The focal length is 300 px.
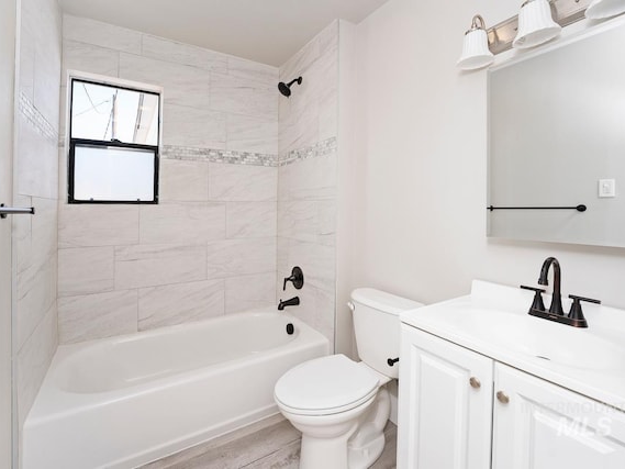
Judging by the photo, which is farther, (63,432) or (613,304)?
(63,432)

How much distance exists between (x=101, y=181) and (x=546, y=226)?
8.27ft

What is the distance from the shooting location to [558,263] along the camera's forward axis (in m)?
1.13

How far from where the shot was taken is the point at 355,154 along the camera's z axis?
205 centimetres

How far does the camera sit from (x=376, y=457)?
161cm

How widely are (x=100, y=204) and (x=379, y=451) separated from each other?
89.5 inches

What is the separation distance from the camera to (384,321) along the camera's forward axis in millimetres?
1579

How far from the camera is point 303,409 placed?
1.30 meters

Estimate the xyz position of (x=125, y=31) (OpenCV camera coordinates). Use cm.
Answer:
(-128, -139, 205)

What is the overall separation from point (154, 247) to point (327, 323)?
1364 millimetres

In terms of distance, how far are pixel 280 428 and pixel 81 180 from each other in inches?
80.1

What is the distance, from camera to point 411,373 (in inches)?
44.2

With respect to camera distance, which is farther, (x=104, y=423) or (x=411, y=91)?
(x=411, y=91)

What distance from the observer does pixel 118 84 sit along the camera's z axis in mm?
2111

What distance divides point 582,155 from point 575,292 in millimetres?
493

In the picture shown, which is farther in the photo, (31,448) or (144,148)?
(144,148)

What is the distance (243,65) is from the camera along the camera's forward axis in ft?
8.20

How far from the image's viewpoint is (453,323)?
3.51 feet

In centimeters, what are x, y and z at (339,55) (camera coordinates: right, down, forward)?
(18, -117, 199)

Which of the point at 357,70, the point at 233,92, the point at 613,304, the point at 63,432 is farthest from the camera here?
the point at 233,92

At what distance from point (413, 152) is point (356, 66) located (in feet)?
2.56

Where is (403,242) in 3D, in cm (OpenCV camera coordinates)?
(53, 4, 180)

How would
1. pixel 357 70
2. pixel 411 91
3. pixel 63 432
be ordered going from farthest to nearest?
pixel 357 70
pixel 411 91
pixel 63 432
